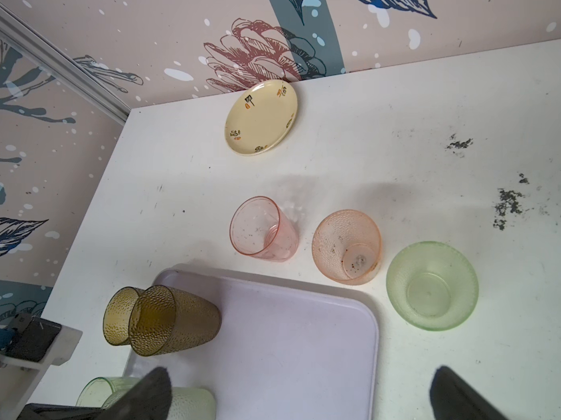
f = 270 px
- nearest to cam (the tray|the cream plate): the tray
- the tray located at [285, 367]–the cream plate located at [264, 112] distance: 40.5 cm
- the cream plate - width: 15.1 cm
